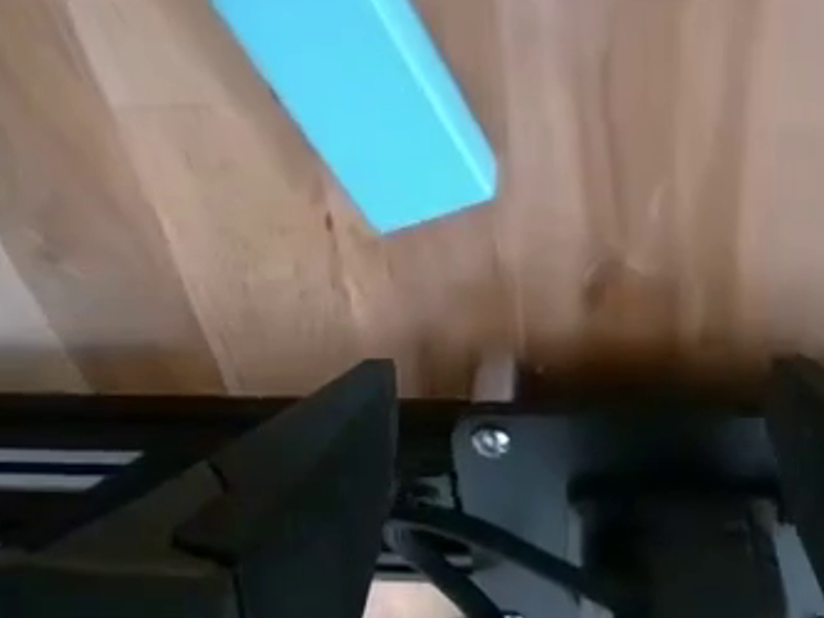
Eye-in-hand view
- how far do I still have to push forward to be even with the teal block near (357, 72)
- 6.2 centimetres
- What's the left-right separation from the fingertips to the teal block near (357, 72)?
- left by 4.1 centimetres
